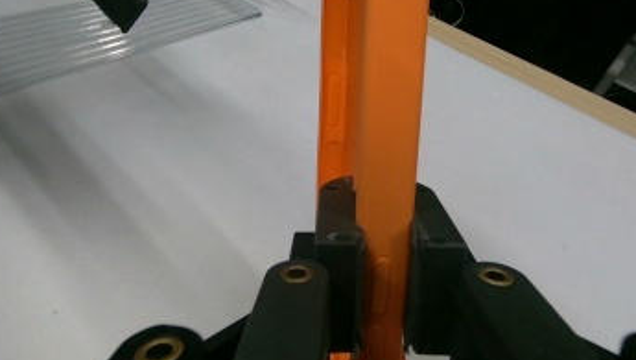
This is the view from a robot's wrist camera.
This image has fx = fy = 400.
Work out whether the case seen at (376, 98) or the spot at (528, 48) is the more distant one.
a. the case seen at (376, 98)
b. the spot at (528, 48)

b. the spot at (528, 48)

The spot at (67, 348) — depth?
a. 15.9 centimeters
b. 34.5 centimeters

a. 15.9 centimeters

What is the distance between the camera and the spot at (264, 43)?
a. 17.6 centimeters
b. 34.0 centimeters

b. 34.0 centimeters

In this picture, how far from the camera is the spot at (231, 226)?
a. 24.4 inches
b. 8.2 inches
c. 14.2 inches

b. 8.2 inches

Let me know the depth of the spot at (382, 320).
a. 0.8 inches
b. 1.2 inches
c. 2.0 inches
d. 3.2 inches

d. 3.2 inches

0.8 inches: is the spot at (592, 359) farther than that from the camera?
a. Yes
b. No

a. Yes

